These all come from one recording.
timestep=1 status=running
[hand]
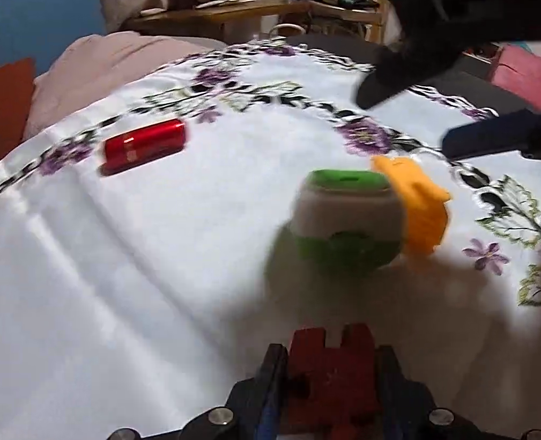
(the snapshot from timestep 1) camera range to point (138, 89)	383 mm
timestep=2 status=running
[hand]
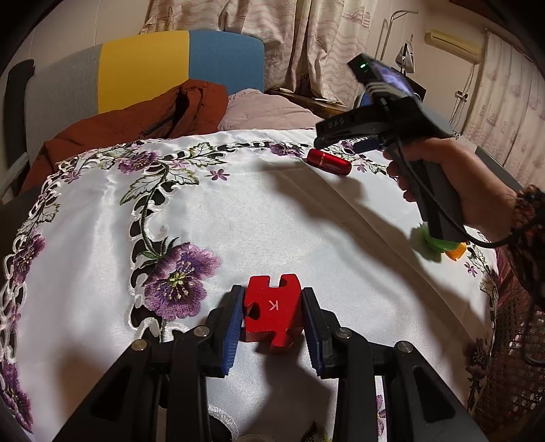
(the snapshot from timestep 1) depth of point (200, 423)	68 mm
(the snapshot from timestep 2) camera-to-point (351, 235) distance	195 mm
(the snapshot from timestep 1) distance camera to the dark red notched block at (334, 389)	97 mm
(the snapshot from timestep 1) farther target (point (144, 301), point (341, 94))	point (341, 94)
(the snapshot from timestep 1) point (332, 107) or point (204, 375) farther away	point (332, 107)
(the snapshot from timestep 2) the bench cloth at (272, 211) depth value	199 mm
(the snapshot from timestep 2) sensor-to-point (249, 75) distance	749 mm
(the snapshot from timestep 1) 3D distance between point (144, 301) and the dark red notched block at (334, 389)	100 mm
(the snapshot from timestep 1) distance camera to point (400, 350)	123 mm
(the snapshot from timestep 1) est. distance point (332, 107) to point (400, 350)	257 mm
